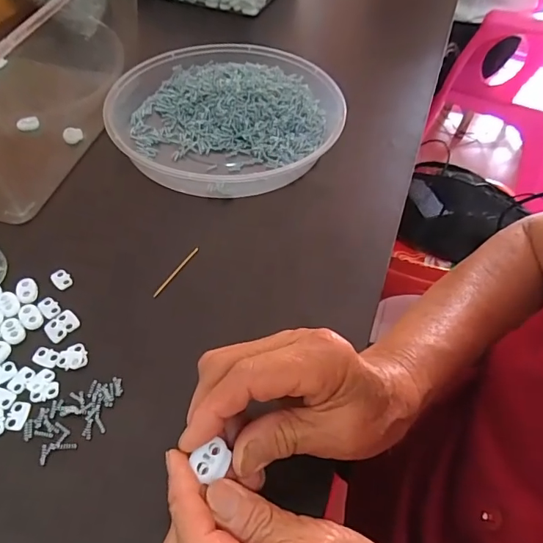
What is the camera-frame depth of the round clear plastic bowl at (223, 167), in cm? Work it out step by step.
Opposite edges: (103, 118), (347, 118)
Actual size parallel to the image plane: about 25.0 cm
Apparent size = 347 - 103 = 244 px
Focal length: about 450 px
Depth = focal length * actual size / apparent size = 450 * 25.0 / 244 = 46.1 cm
